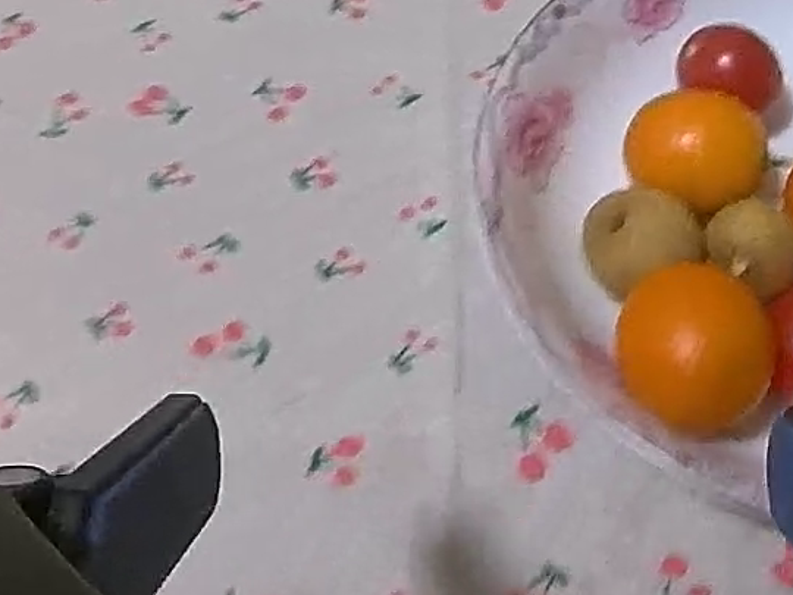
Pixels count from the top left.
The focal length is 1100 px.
Moving the orange near 695,334 toward the cherry-print cloth near 107,128: is that a move to the left or to the right in this view?
Left.

Is the orange near 695,334 wider than 2 in in width? Yes or no?
No.

Does the orange near 695,334 need to move down or up in the image so that it reaches the cherry-print cloth near 107,128?
Up.

